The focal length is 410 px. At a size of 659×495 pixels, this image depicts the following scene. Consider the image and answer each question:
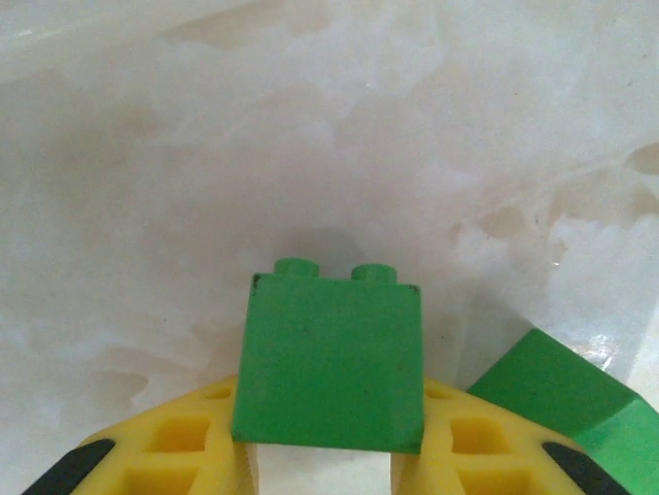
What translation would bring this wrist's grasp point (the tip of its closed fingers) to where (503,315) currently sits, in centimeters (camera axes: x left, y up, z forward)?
(-4.2, 1.9, 0.1)

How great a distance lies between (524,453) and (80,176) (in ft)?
0.326

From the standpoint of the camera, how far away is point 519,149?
89 mm

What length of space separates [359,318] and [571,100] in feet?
0.221

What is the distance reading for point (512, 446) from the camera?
6.2 cm

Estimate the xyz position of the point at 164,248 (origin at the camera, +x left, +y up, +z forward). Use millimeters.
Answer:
(36, 1, 91)

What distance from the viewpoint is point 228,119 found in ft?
0.284

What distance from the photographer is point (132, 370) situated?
9.5cm

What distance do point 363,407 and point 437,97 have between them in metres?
0.065

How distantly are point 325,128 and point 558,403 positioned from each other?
7.1 cm

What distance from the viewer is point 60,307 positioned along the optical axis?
9.2 cm

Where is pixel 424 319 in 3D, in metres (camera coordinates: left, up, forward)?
(-0.024, -0.016, 0.095)

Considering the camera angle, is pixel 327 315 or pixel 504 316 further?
pixel 504 316

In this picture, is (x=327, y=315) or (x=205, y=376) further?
(x=205, y=376)

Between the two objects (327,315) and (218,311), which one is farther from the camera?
(218,311)

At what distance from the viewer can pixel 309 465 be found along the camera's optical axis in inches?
3.94

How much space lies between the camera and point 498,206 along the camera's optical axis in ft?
0.298

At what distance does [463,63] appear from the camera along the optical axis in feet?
0.282

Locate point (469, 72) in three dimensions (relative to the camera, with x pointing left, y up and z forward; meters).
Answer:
(-0.031, 0.038, 0.086)

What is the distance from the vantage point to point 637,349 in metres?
0.097

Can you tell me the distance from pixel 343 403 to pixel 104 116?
76 millimetres

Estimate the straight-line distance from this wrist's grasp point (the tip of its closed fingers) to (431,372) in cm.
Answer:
2.6

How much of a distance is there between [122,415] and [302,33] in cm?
9.7

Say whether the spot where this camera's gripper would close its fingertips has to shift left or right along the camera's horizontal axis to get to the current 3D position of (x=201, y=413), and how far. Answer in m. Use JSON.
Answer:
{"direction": "left", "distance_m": 0.022}

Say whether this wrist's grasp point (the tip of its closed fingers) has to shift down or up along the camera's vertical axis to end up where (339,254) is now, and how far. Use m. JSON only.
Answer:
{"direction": "up", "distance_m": 0.034}
